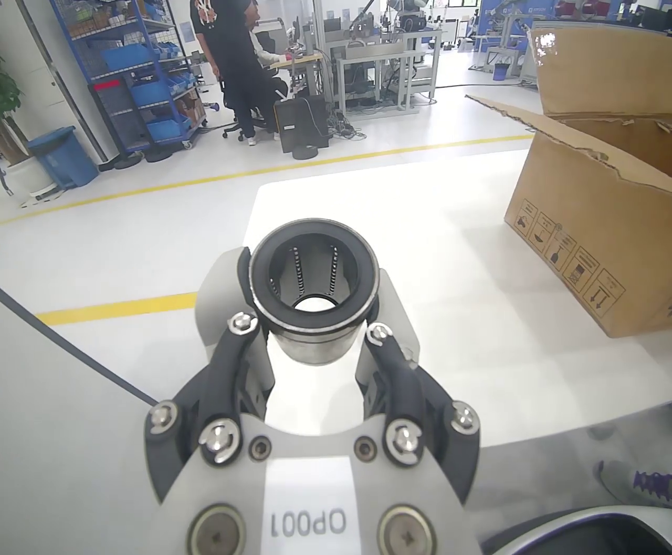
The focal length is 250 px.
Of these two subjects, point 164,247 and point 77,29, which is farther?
point 77,29

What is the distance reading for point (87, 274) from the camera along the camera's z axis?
148.4 centimetres

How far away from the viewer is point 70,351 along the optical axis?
42.6cm

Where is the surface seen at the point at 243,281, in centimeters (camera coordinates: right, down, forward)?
(-3.1, 0.3, 10.4)

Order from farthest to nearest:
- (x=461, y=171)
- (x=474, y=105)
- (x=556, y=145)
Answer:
(x=474, y=105) → (x=461, y=171) → (x=556, y=145)

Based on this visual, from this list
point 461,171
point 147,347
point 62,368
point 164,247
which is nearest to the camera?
point 62,368

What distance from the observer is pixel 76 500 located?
0.350 meters

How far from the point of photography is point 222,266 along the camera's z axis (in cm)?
10.7

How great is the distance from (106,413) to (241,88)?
3.124m

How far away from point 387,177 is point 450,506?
612 mm

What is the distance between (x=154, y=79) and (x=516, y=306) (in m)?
3.912

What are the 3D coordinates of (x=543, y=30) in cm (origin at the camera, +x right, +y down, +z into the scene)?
(29.5, -31.9, 28.6)

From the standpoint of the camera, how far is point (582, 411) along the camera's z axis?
0.679 ft

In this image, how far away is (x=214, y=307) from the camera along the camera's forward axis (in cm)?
9.8

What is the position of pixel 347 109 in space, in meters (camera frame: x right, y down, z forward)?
(0.410, -2.353, 3.544)

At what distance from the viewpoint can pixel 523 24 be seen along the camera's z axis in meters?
3.669

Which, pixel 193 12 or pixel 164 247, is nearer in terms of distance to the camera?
pixel 164 247

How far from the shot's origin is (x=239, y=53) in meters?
2.350

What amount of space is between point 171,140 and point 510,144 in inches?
145.40

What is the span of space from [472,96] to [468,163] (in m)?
0.354

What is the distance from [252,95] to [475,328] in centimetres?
322.4

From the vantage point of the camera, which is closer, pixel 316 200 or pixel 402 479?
pixel 402 479

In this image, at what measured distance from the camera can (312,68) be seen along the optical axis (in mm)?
2488
